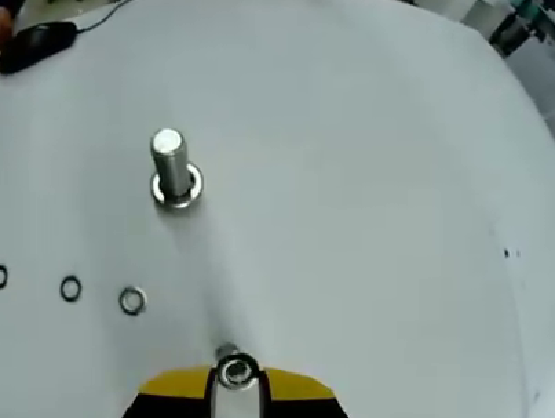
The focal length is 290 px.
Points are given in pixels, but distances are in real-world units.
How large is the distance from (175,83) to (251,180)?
12.2 cm

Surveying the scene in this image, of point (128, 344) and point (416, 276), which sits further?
point (416, 276)

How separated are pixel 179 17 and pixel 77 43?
127 millimetres

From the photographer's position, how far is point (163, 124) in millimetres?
223

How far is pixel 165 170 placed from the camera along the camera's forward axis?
0.154 m

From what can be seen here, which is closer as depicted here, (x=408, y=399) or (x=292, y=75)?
(x=408, y=399)

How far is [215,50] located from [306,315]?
26.6 cm

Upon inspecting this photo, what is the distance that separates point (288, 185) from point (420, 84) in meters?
0.269

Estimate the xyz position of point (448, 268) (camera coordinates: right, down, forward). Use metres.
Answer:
(0.163, 0.049, 0.237)

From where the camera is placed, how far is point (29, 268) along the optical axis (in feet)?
0.505

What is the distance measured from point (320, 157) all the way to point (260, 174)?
55 millimetres

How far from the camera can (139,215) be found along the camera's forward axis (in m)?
0.190

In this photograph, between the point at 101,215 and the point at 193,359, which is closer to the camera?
the point at 193,359

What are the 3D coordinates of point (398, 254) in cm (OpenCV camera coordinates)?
(10.2, 3.5, 22.7)

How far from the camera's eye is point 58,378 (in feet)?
0.431

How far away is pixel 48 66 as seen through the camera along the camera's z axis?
22.6 cm

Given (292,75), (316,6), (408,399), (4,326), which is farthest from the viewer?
(316,6)

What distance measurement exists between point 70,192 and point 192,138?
0.106 meters

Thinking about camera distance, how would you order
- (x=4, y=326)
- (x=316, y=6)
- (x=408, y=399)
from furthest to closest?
(x=316, y=6) → (x=408, y=399) → (x=4, y=326)

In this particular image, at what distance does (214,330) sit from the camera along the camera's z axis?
0.568 feet

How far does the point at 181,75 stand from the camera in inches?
9.79

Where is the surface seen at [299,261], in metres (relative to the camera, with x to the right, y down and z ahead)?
(0.016, 0.037, 0.205)

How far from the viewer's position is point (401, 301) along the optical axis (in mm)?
213
